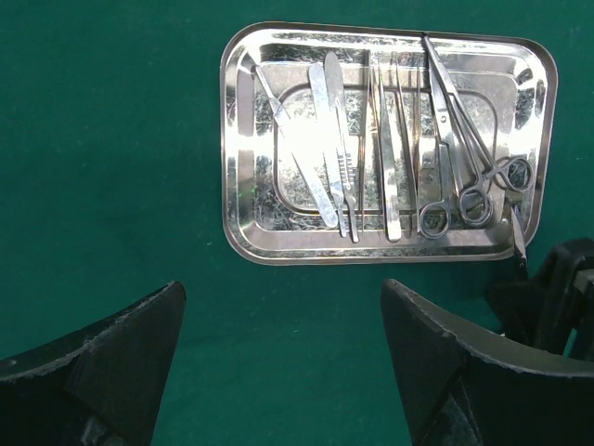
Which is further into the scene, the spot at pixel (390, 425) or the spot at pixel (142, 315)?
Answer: the spot at pixel (390, 425)
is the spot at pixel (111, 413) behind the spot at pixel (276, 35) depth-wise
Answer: no
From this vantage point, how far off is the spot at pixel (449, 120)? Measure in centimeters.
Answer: about 27.2 centimetres
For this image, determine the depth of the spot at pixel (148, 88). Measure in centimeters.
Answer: about 24.4 centimetres
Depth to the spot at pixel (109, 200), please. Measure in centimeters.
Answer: about 25.2 centimetres
